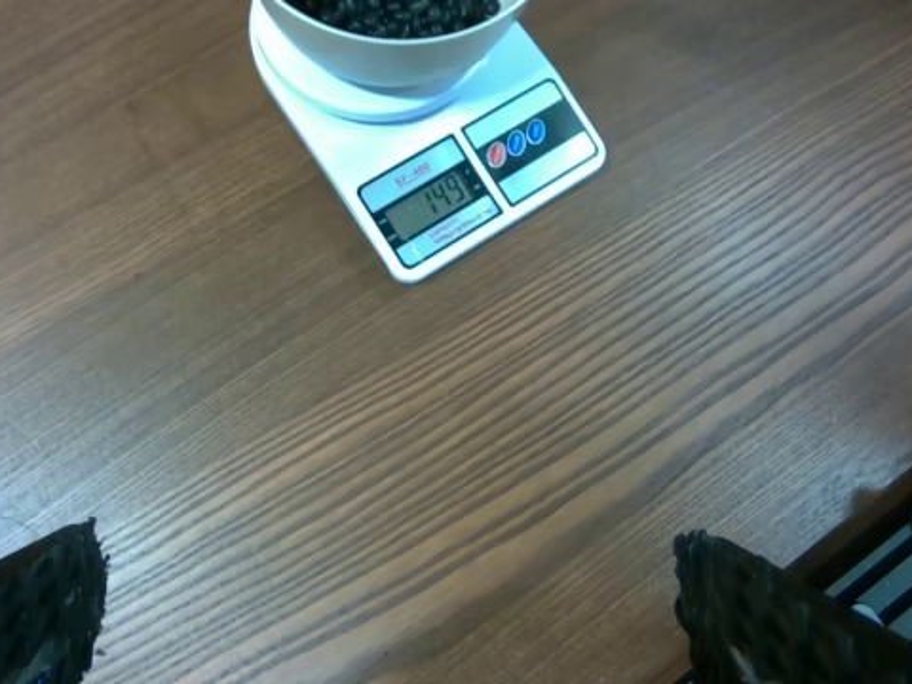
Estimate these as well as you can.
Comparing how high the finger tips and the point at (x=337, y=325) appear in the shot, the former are lower.
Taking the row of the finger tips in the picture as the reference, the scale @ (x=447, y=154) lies above it.
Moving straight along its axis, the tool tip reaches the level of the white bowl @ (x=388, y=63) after 25 cm.
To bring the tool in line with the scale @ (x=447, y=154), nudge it right.
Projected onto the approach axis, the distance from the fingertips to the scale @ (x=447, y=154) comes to 30 cm.
